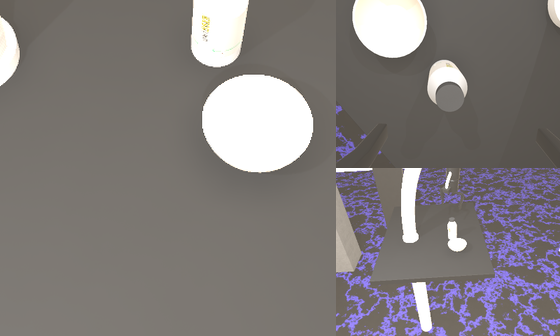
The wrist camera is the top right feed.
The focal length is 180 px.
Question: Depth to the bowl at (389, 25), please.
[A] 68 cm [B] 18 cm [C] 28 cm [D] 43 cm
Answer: C

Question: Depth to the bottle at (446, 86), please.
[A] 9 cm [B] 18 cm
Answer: B

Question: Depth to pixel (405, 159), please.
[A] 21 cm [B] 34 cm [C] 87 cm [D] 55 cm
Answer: B

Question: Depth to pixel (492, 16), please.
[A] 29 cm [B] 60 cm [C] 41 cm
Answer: A

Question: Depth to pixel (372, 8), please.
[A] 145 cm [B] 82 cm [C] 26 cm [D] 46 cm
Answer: C

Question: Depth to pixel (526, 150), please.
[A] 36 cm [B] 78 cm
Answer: A

